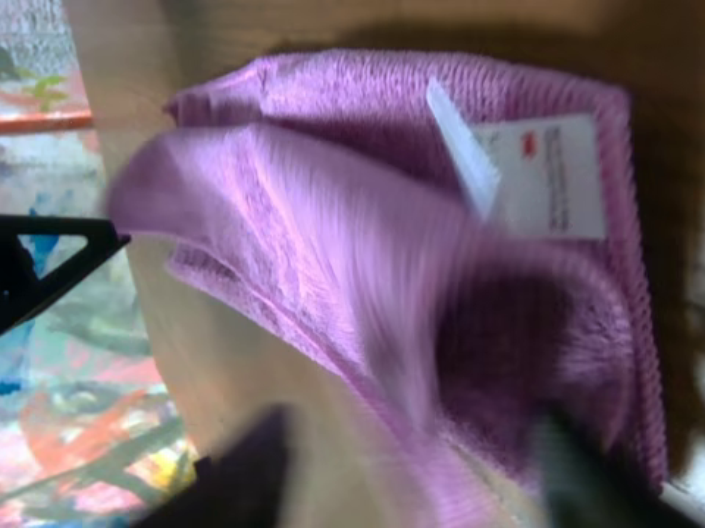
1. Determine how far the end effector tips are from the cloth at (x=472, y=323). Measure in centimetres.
2.9
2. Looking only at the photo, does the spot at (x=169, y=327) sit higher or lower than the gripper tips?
higher
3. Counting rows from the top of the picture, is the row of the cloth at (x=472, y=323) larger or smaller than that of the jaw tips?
smaller
